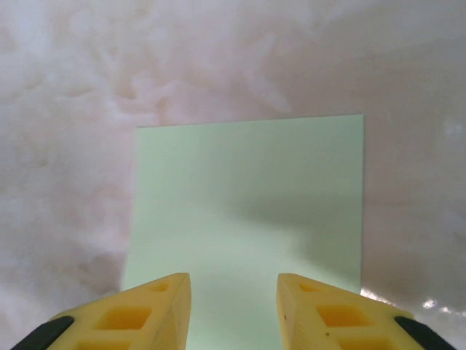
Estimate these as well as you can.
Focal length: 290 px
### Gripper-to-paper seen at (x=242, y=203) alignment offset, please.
Aiming the tool tip at the paper without moving forward requires 3 millimetres to the right and 15 millimetres up.

